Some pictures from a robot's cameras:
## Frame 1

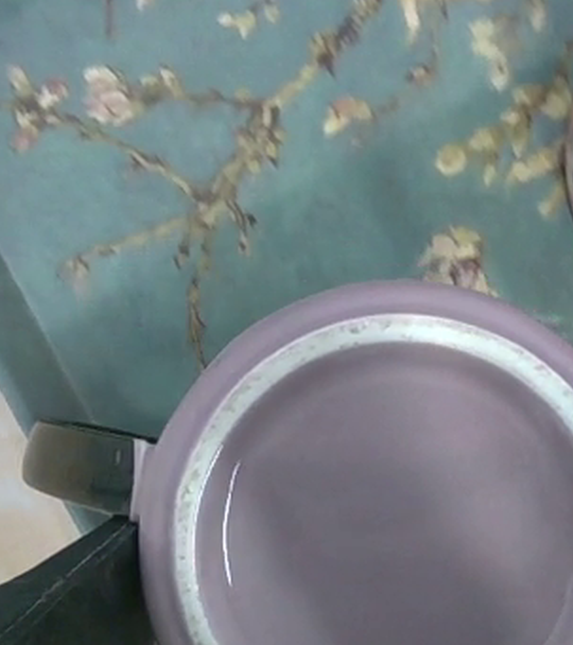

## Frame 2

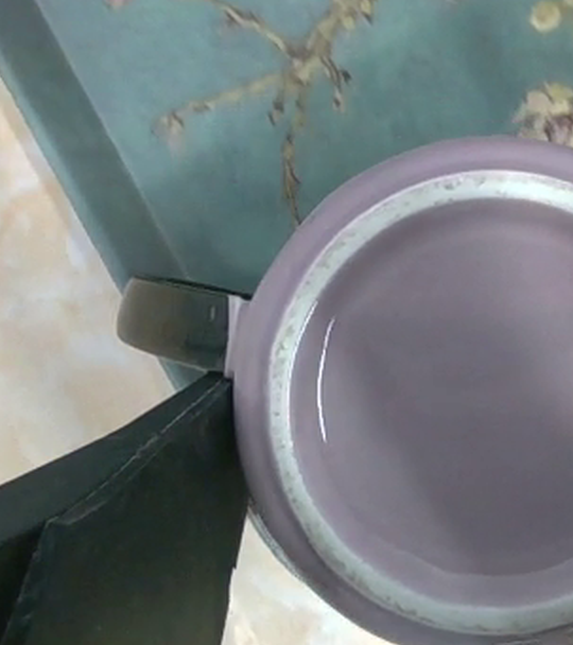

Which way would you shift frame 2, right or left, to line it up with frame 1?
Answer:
left
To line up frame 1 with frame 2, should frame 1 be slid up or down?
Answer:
up
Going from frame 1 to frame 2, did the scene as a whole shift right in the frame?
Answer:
yes
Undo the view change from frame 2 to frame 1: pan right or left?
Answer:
left
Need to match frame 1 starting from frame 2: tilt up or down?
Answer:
up
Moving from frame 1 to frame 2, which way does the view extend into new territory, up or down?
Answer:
down
